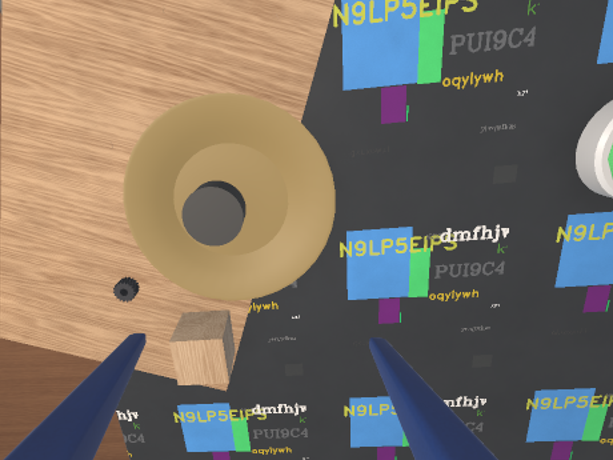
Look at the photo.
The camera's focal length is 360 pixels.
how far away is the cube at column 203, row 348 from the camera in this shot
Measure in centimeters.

31.6

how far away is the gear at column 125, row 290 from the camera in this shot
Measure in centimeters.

34.3

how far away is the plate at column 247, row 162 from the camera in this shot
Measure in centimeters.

31.0

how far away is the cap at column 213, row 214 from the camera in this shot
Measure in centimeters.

29.4

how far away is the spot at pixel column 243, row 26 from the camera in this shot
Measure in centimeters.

28.0

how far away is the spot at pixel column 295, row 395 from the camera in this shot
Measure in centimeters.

40.5

